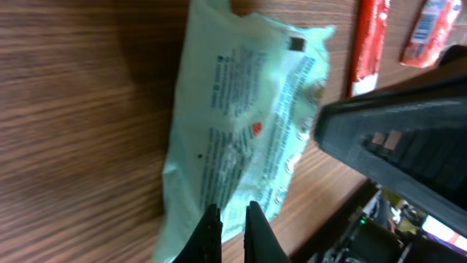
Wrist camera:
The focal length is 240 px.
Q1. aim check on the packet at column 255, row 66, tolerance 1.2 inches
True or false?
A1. false

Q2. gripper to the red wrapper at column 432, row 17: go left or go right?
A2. right

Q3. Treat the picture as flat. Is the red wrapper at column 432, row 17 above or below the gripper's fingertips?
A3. above

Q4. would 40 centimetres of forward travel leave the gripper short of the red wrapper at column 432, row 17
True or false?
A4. false

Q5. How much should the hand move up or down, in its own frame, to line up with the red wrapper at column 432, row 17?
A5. 7.2 centimetres up

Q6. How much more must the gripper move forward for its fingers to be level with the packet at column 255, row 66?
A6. approximately 1.4 centimetres

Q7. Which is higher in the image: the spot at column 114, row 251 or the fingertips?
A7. the fingertips

